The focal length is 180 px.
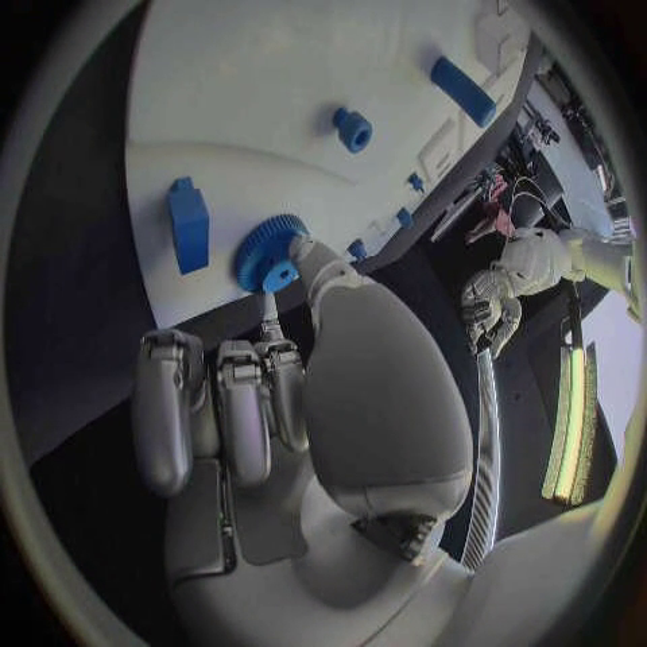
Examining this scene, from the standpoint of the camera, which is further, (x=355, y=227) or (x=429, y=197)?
(x=429, y=197)

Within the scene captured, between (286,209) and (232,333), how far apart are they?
164 mm

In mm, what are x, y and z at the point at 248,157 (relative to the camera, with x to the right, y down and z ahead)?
(-31, -59, 65)

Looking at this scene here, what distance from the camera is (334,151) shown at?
0.263 feet

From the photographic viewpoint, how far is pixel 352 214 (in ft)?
0.572

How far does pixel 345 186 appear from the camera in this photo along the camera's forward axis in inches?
5.01

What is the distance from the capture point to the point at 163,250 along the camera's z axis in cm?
7.0

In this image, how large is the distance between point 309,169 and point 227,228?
5.5cm

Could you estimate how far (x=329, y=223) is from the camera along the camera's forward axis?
160 mm

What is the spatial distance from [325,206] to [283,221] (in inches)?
1.66

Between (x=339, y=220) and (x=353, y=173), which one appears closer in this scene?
(x=353, y=173)

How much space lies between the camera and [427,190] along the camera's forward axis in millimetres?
250

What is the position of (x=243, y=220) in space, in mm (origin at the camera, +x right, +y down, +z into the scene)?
(-44, -48, 94)

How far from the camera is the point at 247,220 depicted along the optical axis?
0.096m

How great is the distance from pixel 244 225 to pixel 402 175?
17.2cm

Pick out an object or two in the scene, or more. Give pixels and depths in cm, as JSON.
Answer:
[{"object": "gear", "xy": [268, 254], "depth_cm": 11.7}, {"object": "blue block", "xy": [189, 221], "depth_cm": 4.8}]

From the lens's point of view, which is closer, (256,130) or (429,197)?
(256,130)

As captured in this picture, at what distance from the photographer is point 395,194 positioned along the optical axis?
0.642ft
